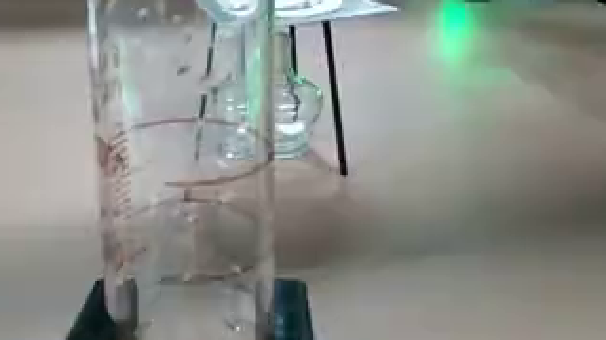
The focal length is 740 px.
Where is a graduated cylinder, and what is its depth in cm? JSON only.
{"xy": [179, 88], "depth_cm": 11.1}
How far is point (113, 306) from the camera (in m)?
0.125
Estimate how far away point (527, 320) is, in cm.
41.4
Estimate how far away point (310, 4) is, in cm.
55.6
